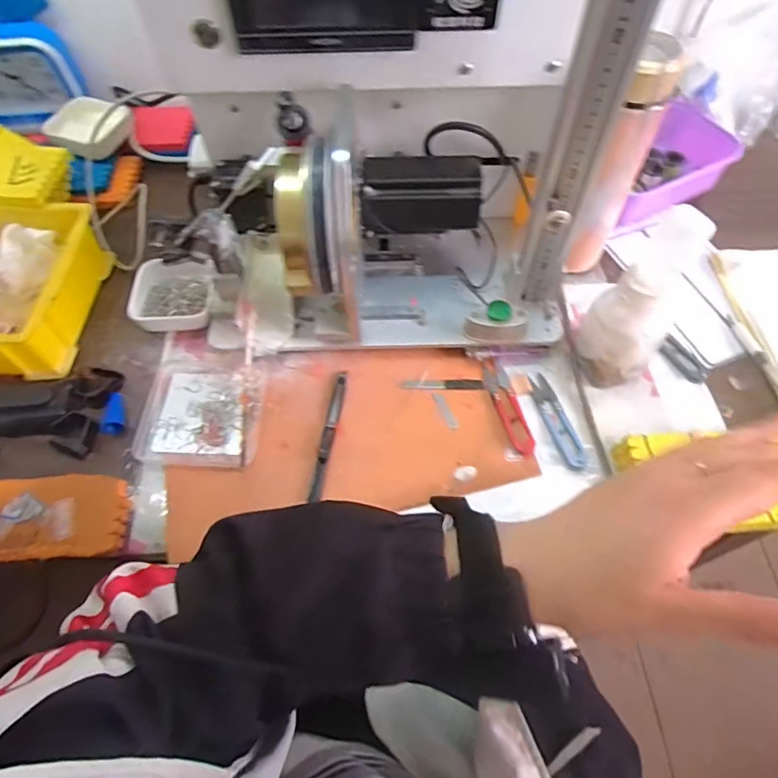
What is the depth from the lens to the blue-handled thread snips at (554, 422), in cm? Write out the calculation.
Opposite edges: (530, 375), (580, 472)
Real size parallel to the image plane ≈ 10.2 cm
Apparent size = √((580 − 530)² + (472 − 375)²) = 109 px
Focal length ≈ 540 px
Distance from the camera = focal length × real size ÷ apparent size = 540 × 10.2 ÷ 109 = 50.5 cm
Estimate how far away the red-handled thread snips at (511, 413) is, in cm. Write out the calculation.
Opposite edges: (485, 359), (530, 457)
Real size parallel to the image plane ≈ 10.0 cm
Apparent size = √((530 − 485)² + (457 − 359)²) = 108 px
Distance from the camera = focal length × real size ÷ apparent size = 540 × 10.0 ÷ 108 = 50.0 cm
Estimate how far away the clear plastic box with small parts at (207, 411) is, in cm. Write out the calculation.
Opposite edges: (137, 428), (256, 427)
Real size parallel to the image plane ≈ 11.1 cm
Apparent size = √((256 − 137)² + (428 − 427)²) = 119 px
Distance from the camera = focal length × real size ÷ apparent size = 540 × 11.1 ÷ 119 = 50.4 cm
